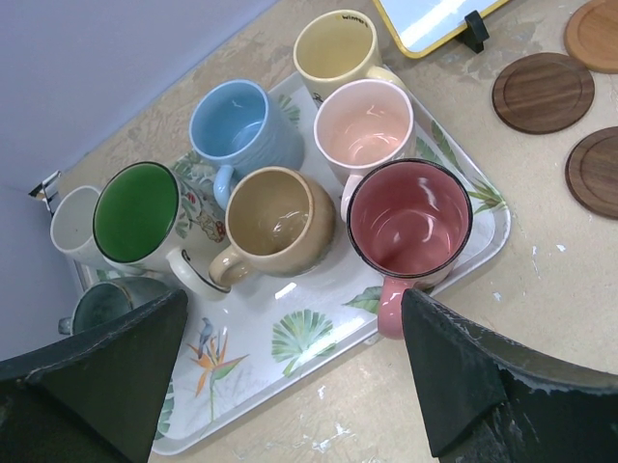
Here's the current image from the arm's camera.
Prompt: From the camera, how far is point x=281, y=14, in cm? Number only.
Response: 51.4

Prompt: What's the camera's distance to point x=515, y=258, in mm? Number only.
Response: 348

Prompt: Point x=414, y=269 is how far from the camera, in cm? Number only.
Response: 35.6

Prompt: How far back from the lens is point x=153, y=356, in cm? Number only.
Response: 11.6

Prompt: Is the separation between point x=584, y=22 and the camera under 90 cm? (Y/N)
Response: Y

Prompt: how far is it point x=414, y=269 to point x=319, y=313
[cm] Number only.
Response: 10.7

